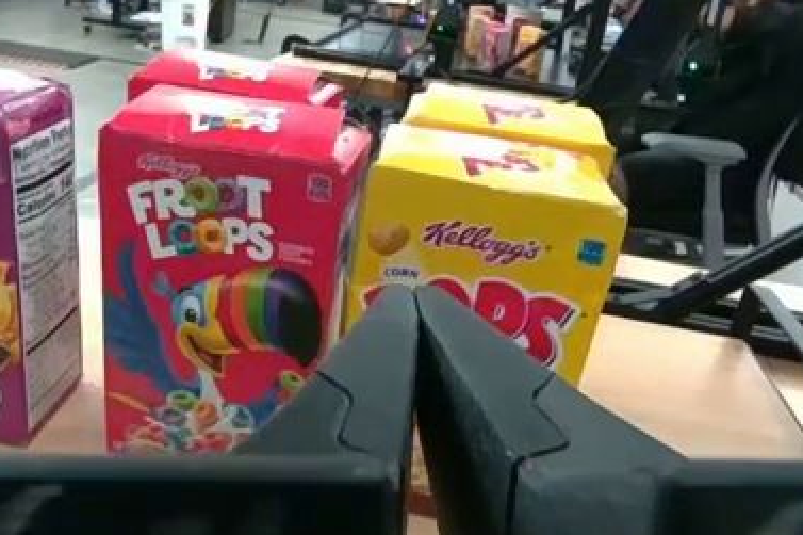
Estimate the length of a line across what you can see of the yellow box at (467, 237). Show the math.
Actual size ~ 7.3 cm
Endpoints: (364, 208), (610, 278)
Size in the image = sqrt((610 - 364)**2 + (278 - 208)**2) = 256 px
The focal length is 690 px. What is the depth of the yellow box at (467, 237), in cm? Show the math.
Depth = focal length * actual size / size in the image = 690 * 7.3 / 256 = 19.7 cm
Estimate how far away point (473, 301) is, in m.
0.204
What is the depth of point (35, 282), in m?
0.222
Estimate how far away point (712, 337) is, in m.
0.370
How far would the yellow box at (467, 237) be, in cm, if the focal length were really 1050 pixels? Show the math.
Depth = focal length * actual size / size in the image = 1050 * 7.3 / 256 = 29.9 cm
